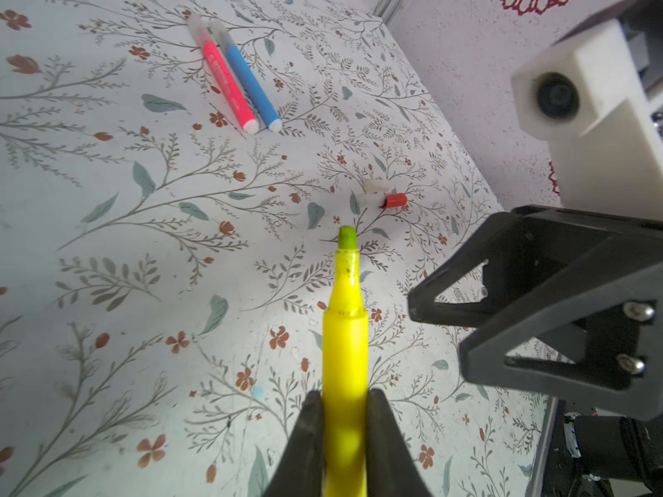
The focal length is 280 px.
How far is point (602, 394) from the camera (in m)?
0.108
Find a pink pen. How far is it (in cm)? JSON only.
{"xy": [231, 92], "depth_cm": 27.8}
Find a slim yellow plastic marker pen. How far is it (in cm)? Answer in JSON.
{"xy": [344, 375], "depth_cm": 8.6}
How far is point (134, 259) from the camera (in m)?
0.188
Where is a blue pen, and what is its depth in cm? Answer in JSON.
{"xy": [223, 38], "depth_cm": 30.7}
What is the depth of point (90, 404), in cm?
15.0
